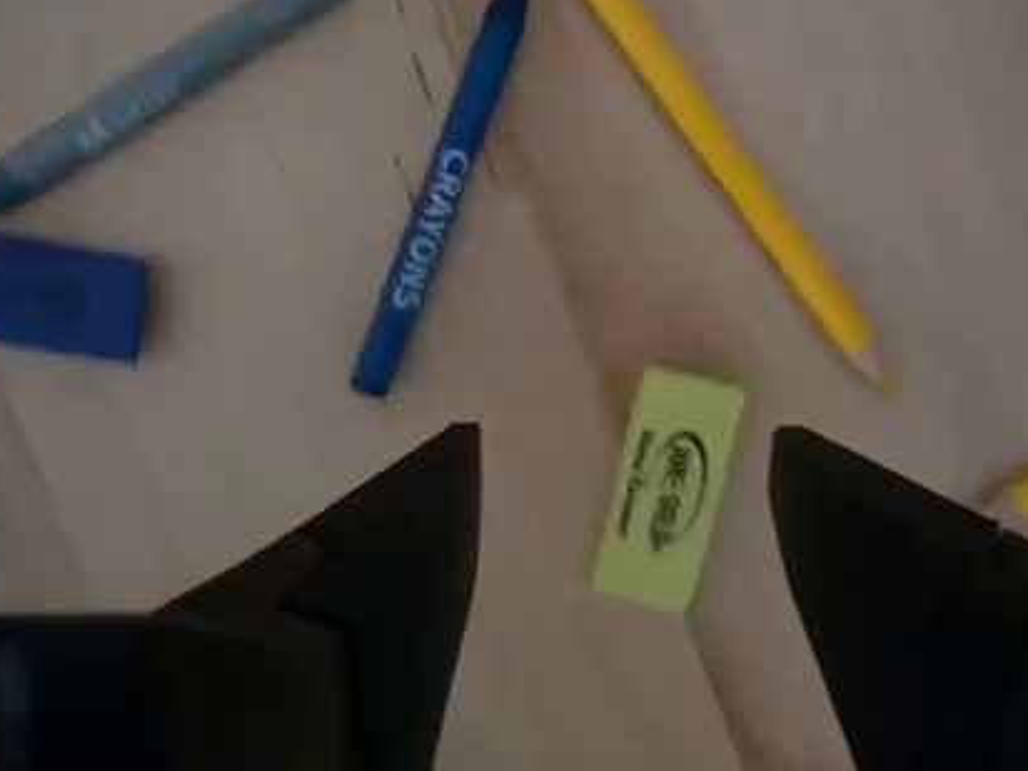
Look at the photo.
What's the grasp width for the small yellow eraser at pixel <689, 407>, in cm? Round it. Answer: The small yellow eraser at pixel <689, 407>: about 2 cm.
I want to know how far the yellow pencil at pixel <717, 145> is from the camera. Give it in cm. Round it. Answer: Close to 15 cm.
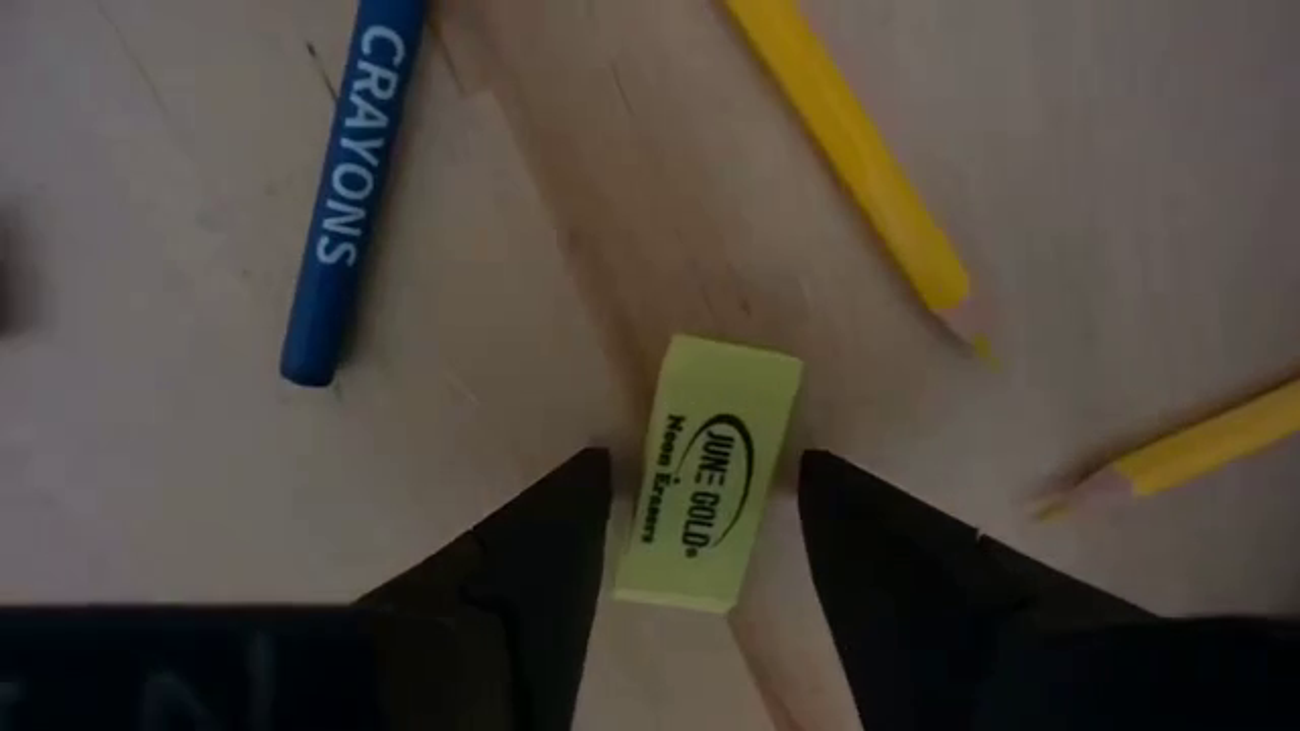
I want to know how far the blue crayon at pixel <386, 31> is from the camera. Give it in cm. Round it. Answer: Close to 8 cm.
